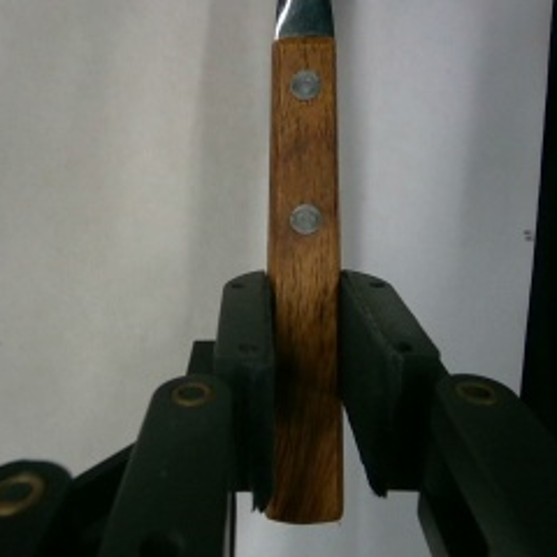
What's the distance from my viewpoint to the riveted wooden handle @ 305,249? That's 8.9 cm.
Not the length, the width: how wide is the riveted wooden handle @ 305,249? About 1.2 cm.
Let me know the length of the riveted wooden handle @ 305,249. It comes to about 8.7 cm.
